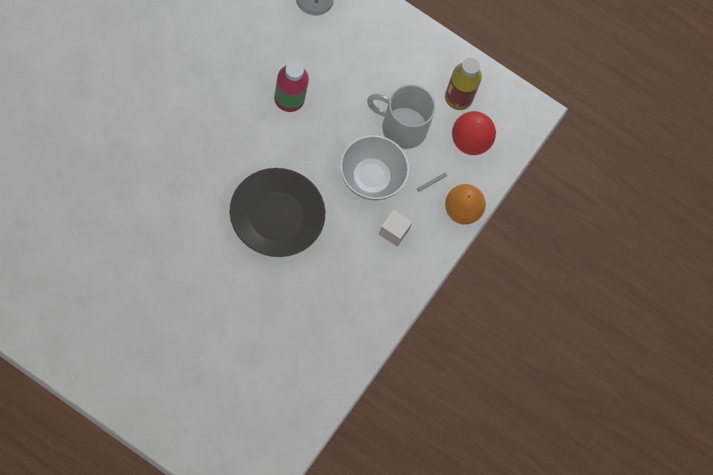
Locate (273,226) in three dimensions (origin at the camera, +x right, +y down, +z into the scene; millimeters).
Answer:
(-138, -18, 3100)

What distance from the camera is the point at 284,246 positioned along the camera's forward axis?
308.2 cm

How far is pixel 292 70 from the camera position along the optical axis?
3.09 meters

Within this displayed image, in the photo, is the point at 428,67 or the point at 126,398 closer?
the point at 126,398

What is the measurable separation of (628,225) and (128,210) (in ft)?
4.96

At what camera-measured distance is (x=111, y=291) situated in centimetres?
303.2

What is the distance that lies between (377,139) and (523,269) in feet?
3.58

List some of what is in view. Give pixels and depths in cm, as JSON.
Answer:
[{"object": "plate", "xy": [277, 212], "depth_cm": 311.0}, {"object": "block", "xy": [395, 228], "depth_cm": 308.7}]

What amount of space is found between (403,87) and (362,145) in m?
0.12

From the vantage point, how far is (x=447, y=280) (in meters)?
4.12

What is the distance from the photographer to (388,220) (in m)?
3.09

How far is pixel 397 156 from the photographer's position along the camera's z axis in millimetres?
3150

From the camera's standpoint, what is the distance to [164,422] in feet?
9.72

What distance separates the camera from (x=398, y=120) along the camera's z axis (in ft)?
10.17

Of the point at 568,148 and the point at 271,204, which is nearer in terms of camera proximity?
the point at 271,204

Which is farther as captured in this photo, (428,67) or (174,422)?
(428,67)

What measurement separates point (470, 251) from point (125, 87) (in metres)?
1.22

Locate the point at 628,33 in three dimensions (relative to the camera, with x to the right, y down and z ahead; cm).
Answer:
(64.5, -48.5, 440.3)
